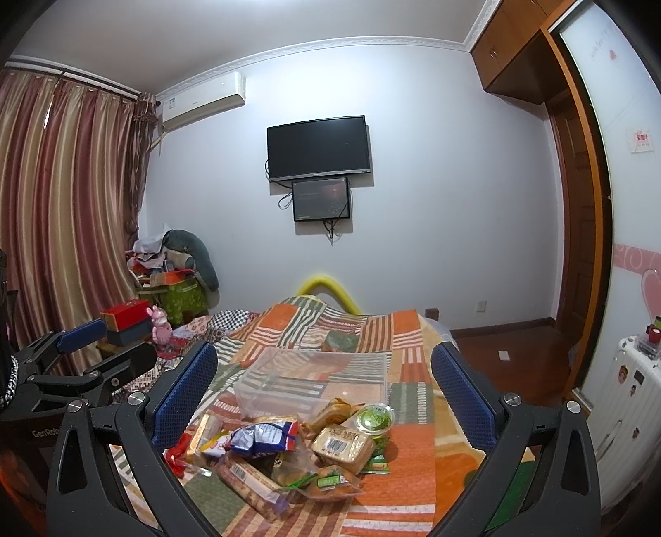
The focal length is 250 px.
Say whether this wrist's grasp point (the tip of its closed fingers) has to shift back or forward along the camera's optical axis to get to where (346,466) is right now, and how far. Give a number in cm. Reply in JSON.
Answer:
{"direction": "forward", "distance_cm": 12.9}

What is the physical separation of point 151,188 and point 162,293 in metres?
1.152

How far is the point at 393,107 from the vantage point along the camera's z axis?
1549 mm

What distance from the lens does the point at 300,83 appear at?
63.30 inches

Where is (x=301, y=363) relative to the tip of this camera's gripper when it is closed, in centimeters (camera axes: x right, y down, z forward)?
(-4.8, 15.8, 40.5)

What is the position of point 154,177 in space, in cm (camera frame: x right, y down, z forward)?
(-161.4, -93.9, 193.4)

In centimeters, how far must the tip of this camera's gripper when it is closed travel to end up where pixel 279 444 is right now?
21.8

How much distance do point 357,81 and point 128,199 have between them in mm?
2186

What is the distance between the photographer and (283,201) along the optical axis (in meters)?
1.815

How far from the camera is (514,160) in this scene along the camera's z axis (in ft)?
4.794

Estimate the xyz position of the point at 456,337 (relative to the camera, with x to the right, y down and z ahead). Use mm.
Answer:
(1056, 498, 1782)

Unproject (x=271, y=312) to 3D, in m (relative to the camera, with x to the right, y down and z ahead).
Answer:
(-0.218, 0.161, 1.066)

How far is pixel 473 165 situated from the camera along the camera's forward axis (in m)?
1.541

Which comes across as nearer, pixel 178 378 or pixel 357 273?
pixel 178 378

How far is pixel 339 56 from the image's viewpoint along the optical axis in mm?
1508

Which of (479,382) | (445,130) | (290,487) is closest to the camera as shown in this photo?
(479,382)

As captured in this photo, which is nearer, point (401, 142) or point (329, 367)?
point (329, 367)

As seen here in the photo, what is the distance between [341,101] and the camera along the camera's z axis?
159.9 cm

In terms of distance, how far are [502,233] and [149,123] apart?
10.835 feet

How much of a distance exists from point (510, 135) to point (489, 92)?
41.6 cm

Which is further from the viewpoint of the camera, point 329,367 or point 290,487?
point 329,367

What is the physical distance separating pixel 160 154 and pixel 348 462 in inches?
105.20

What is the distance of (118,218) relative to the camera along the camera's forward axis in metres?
1.608

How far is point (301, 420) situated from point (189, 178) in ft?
7.141

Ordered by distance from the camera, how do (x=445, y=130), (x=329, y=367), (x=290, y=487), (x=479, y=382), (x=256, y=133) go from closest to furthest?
(x=479, y=382) < (x=290, y=487) < (x=329, y=367) < (x=445, y=130) < (x=256, y=133)

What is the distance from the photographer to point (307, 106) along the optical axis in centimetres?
164.3

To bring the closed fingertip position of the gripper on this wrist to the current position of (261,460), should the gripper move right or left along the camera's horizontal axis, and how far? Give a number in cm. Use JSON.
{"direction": "left", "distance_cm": 8.3}
